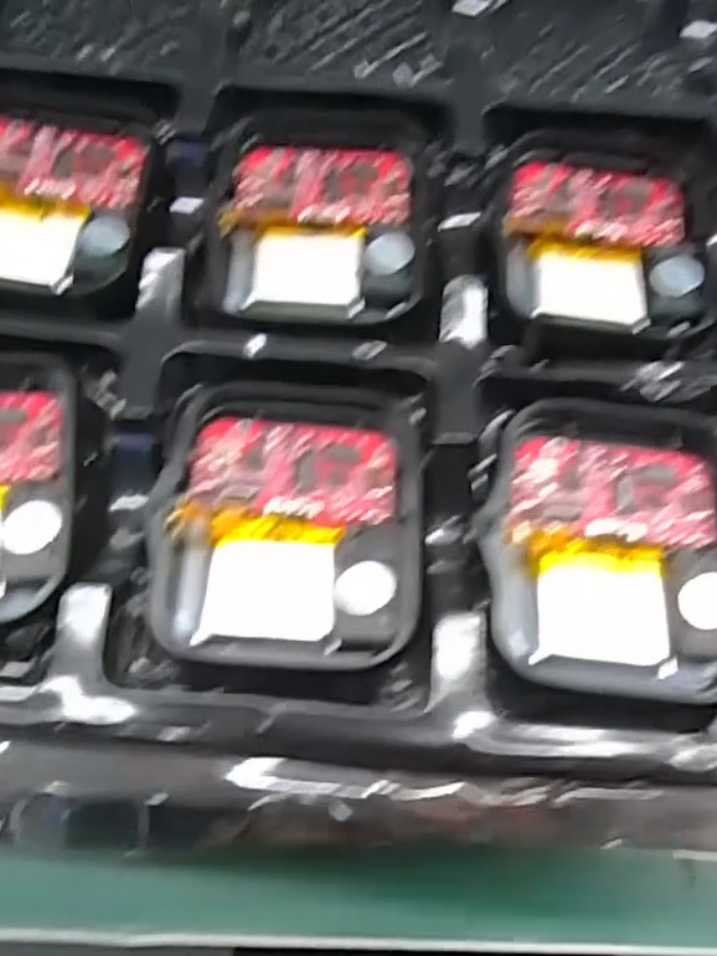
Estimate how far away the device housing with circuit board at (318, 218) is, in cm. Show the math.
Edges: (204, 220), (433, 220)
Real size ≈ 4.1 cm
Apparent size = 433 - 204 = 229 px
Focal length ≈ 770 px
Depth = focal length × real size / apparent size = 770 × 4.1 / 229 = 13.8 cm
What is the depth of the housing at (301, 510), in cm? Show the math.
Edges: (285, 384), (285, 668)
Real size ≈ 4.2 cm
Apparent size = 668 - 384 = 284 px
Depth = focal length × real size / apparent size = 770 × 4.2 / 284 = 11.4 cm
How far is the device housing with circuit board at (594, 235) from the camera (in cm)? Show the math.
Edges: (495, 222), (715, 222)
Real size ≈ 3.9 cm
Apparent size = 715 - 495 = 220 px
Depth = focal length × real size / apparent size = 770 × 3.9 / 220 = 13.7 cm
